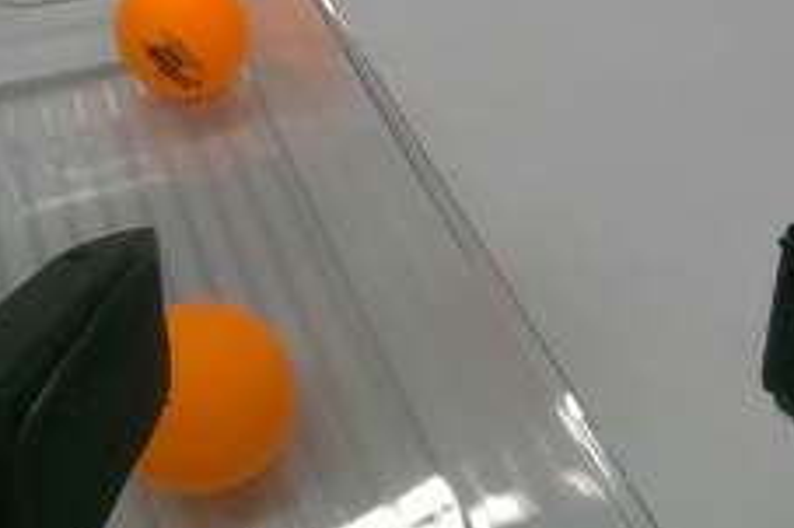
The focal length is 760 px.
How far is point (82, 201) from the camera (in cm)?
22.0
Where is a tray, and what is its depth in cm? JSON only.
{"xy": [438, 519], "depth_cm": 17.7}
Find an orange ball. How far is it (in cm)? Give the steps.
Position in the image: (183, 15)
Opposite edges: (117, 33), (246, 33)
Size in the image = 246 - 117 = 129 px
Actual size ≈ 3.7 cm
Distance = focal length × actual size / size in the image = 760 × 3.7 / 129 = 21.8 cm
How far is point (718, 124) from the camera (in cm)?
26.8
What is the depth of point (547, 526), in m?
0.179
